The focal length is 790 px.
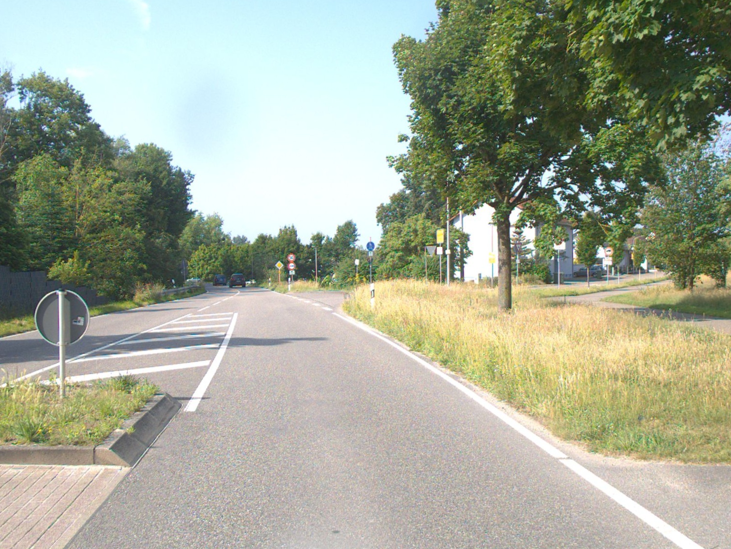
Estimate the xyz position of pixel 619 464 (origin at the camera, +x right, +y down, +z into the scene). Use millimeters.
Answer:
(1926, 1373, 6039)

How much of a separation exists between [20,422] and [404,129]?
19.4 m

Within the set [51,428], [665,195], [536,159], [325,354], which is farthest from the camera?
[665,195]

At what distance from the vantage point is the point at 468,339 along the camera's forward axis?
13.3m

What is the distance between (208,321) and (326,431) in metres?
14.8

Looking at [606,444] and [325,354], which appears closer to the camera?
[606,444]

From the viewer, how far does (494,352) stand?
35.3 ft

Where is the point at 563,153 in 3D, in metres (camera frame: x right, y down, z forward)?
(5.75, -3.36, 23.08)

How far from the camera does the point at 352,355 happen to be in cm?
1342

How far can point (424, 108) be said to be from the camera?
72.2ft

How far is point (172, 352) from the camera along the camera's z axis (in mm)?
13155

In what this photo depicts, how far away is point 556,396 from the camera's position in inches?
329

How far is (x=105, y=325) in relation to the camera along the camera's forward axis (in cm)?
2011

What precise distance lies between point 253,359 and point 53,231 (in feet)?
101

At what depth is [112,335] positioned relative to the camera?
16549 millimetres

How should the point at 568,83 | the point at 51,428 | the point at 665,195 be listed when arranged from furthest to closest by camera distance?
the point at 665,195, the point at 568,83, the point at 51,428

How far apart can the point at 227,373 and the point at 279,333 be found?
6.65 m

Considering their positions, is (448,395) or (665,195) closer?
(448,395)

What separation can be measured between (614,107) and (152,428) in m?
6.76

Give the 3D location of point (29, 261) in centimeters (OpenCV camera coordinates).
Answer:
(-1504, -55, 3481)

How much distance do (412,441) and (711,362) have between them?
473 cm

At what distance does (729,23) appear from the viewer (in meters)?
5.94
